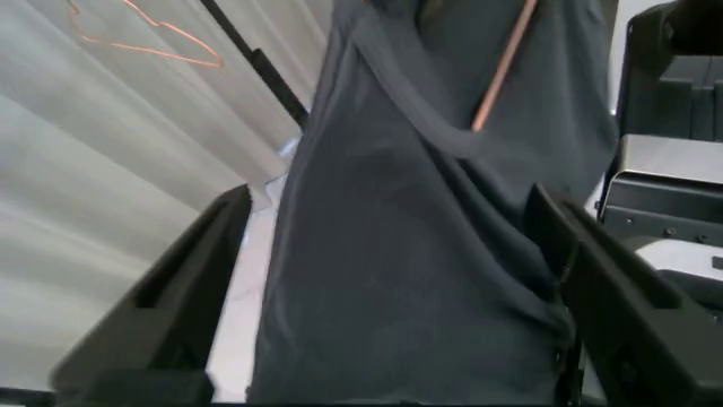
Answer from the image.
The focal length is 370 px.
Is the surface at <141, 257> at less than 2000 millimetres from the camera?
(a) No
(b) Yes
b

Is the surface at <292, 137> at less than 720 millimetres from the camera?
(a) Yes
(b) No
b

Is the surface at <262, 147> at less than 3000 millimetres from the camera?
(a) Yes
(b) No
a

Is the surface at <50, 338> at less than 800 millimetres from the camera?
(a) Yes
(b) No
b

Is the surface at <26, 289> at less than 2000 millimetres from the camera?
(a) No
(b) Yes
b

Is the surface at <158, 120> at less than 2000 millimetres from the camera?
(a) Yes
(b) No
a

